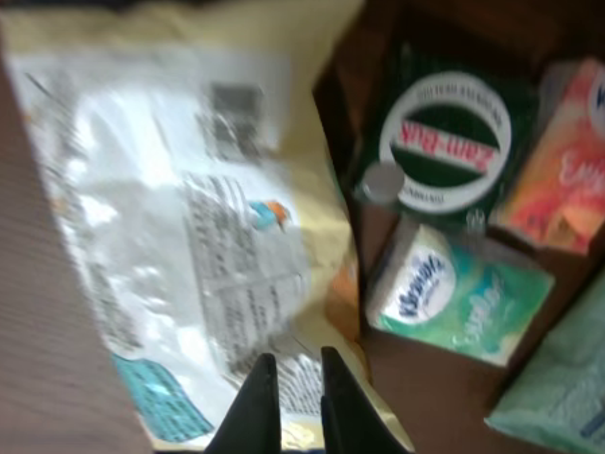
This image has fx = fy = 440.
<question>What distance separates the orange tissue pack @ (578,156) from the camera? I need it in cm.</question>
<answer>Roughly 18.5 cm.</answer>
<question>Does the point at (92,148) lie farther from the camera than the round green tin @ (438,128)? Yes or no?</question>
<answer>No.</answer>
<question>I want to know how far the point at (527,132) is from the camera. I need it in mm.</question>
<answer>Depth: 183 mm.</answer>
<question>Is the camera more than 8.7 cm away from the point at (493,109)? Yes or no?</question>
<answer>Yes.</answer>
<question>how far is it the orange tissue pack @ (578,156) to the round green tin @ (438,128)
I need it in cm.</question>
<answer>Roughly 6.1 cm in a straight line.</answer>
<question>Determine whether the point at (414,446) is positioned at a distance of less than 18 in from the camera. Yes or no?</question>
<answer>Yes.</answer>
